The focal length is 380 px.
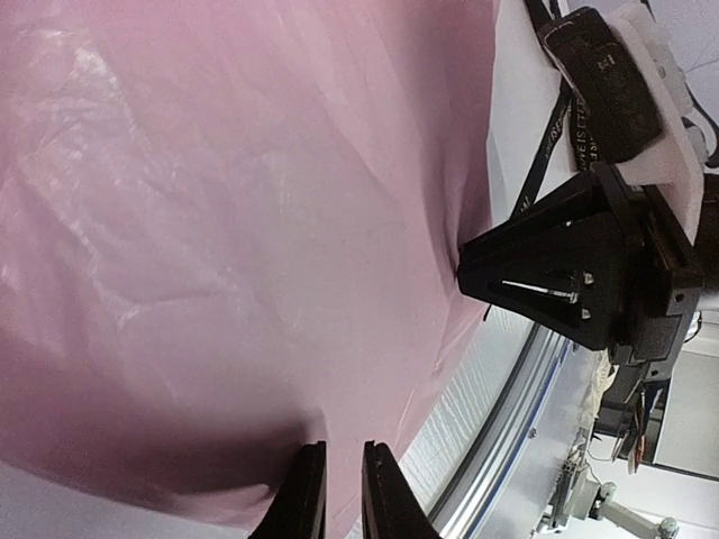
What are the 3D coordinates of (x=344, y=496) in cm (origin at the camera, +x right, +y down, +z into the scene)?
(-0.1, 4.7, 6.7)

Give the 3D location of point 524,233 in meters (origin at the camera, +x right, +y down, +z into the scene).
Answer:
(0.083, -0.014, 0.168)

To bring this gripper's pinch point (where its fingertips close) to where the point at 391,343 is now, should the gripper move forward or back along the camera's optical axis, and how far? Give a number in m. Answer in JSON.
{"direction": "forward", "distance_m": 0.064}

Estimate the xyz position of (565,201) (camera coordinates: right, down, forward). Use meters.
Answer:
(0.099, -0.028, 0.155)

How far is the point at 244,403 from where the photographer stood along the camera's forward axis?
0.109 metres

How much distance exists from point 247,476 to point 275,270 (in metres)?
0.070

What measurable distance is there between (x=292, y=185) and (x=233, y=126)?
0.086 ft

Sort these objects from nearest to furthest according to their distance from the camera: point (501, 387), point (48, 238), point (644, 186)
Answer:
1. point (48, 238)
2. point (644, 186)
3. point (501, 387)

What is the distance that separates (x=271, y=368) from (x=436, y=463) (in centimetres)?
15.4

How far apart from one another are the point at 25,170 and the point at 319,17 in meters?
0.100

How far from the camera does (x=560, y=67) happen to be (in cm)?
10.1

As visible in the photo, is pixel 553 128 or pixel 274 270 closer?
pixel 274 270

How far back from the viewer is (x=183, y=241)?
0.091m

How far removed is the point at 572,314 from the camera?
0.155 metres

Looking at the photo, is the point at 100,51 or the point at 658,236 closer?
the point at 100,51

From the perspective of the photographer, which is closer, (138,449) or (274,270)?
(138,449)

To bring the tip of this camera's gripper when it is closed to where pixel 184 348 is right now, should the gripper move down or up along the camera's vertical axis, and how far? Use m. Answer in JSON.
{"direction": "up", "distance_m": 0.029}

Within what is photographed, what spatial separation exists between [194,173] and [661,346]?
176mm

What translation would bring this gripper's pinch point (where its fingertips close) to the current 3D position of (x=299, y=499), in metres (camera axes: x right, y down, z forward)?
(-0.011, -0.004, -0.026)

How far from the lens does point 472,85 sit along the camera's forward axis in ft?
0.599

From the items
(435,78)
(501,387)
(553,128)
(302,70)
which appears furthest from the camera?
(553,128)

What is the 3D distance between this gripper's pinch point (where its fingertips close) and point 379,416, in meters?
0.068

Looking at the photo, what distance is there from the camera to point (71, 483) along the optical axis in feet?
0.231

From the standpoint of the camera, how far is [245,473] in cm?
11.0

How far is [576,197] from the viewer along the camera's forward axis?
15.2cm

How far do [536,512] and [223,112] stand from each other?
726 millimetres

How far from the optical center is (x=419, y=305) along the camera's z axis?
168 millimetres
